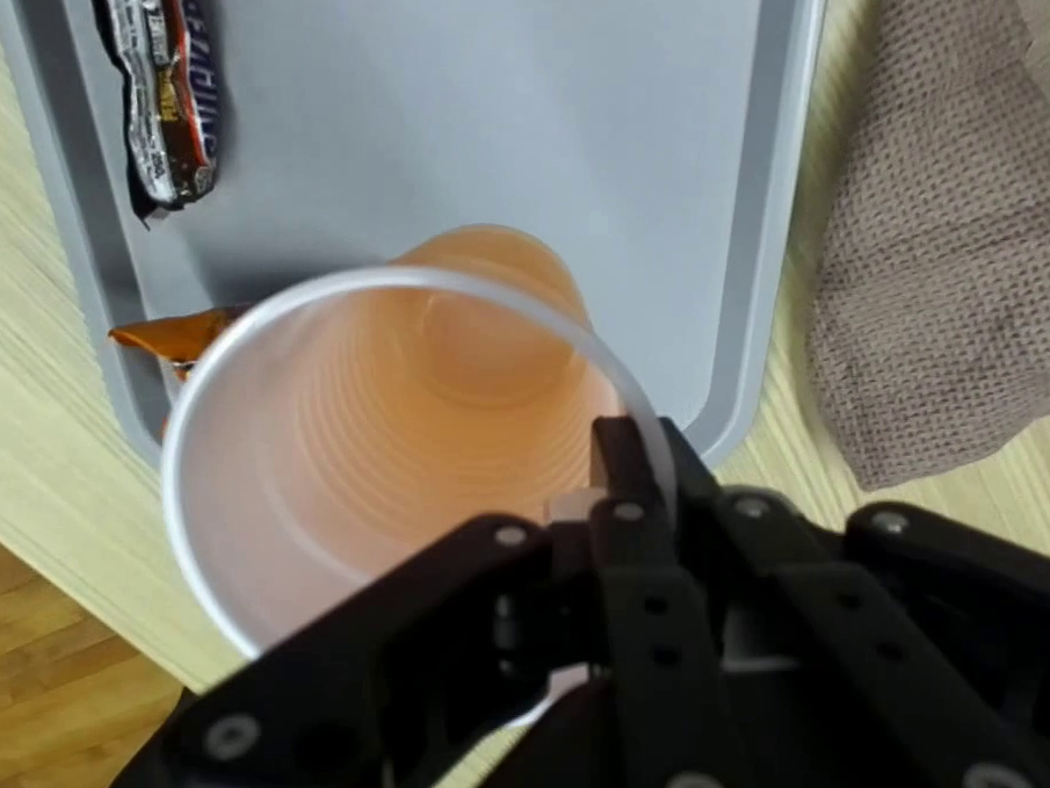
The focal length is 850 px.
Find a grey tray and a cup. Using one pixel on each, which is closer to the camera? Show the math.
Grey tray: pixel (567, 106), depth ≈ 34.2 cm
Cup: pixel (388, 407), depth ≈ 23.7 cm
Comparison: 23.7 < 34.2
Answer: cup
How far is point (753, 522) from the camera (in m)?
0.122
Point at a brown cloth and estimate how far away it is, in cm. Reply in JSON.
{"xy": [1021, 277], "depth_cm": 32.4}
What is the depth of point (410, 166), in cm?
35.6
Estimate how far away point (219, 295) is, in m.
0.389
